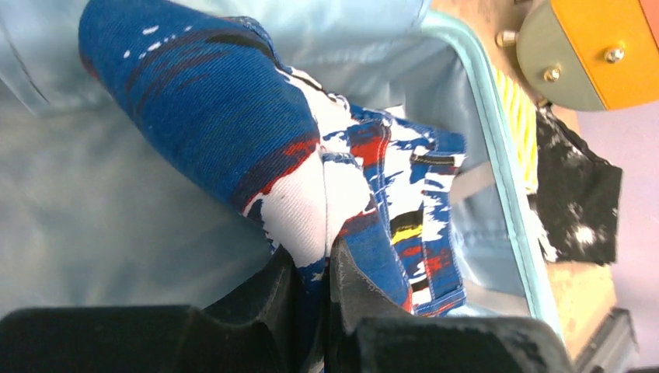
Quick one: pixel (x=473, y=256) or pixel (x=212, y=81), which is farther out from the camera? pixel (x=473, y=256)
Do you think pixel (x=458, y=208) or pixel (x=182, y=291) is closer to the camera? pixel (x=182, y=291)
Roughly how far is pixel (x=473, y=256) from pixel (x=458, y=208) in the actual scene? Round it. 0.06 metres
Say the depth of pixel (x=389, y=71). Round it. 0.33 metres
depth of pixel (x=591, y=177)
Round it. 0.60 metres
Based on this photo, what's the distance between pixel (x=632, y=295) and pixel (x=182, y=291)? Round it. 0.92 metres
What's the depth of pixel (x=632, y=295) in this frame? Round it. 0.72 metres
